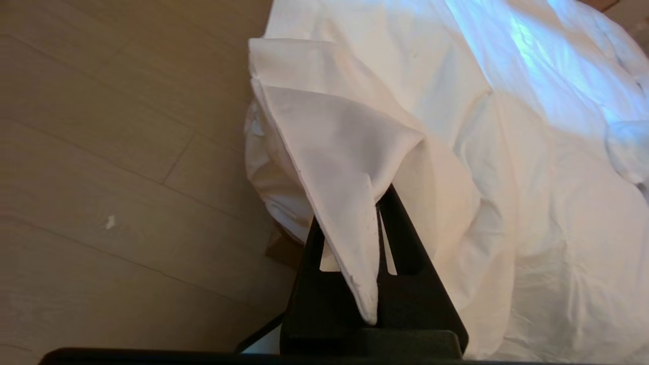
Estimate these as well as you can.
- Calculate the distance from the point at [107, 277] to the point at [26, 120]. In centimeters, please.
- roughly 40.4 centimeters
- From where the camera sits, does the point at [26, 120] lie nearer than the point at [511, 96]?
- no
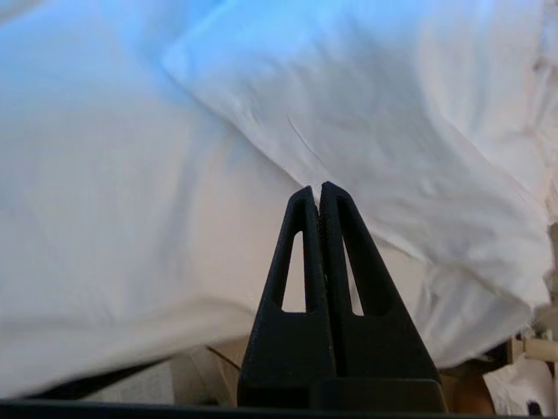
- Calculate the distance from the point at [170, 48] to the point at [207, 194]. In centimeters, please.
- roughly 8.2 centimeters
